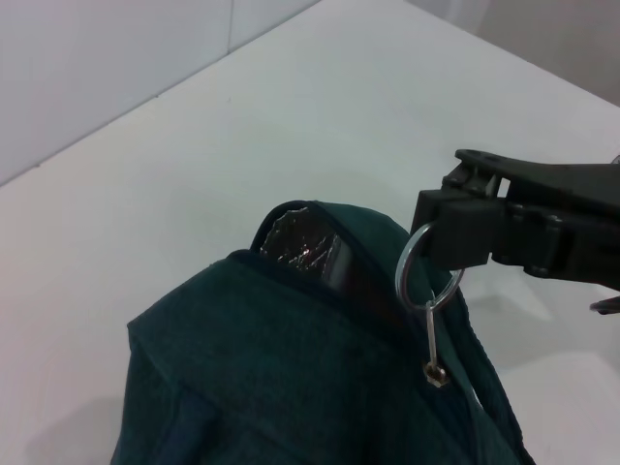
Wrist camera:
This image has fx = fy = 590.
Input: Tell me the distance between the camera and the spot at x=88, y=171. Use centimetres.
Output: 46.6
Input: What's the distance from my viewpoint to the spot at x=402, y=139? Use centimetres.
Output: 57.9
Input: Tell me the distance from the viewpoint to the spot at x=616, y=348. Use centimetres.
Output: 46.7
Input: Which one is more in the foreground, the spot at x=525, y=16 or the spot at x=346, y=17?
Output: spot at x=346, y=17
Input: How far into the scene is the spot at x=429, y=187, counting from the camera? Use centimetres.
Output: 54.2
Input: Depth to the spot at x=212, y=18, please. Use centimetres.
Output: 53.7
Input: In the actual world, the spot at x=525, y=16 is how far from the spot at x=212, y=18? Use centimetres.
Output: 91.3
